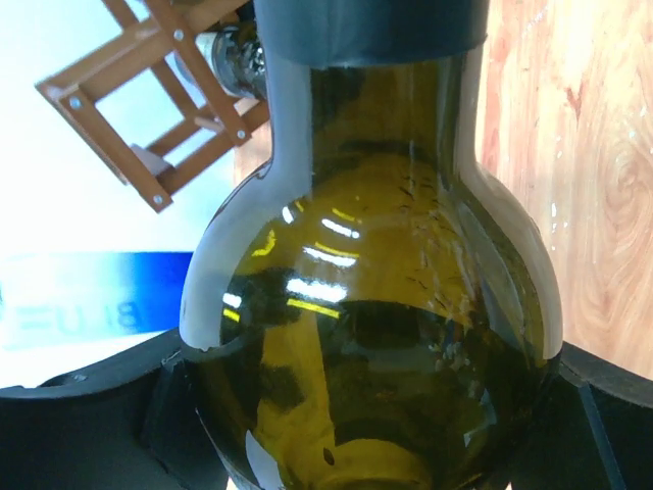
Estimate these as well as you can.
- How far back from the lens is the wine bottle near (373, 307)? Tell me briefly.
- The range from the camera to the wine bottle near (373, 307) is 2.7 in.
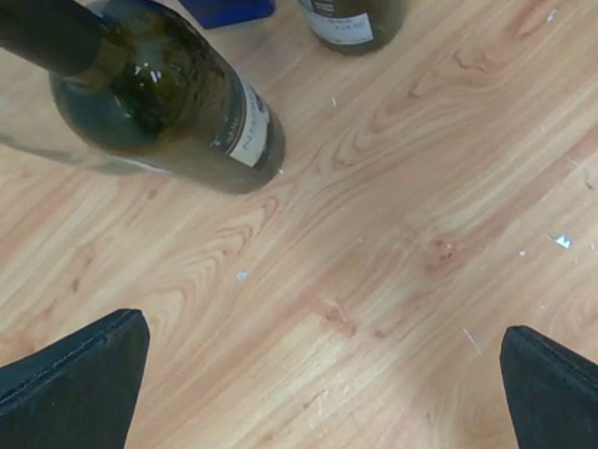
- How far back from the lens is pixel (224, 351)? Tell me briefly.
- The range from the camera to pixel (224, 351) is 18.3 in.
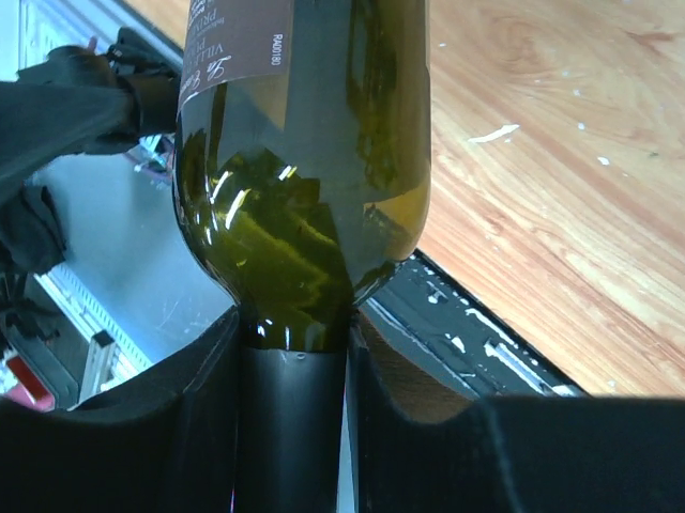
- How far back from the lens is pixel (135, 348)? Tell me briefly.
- The range from the camera to pixel (135, 348) is 28.6 in.
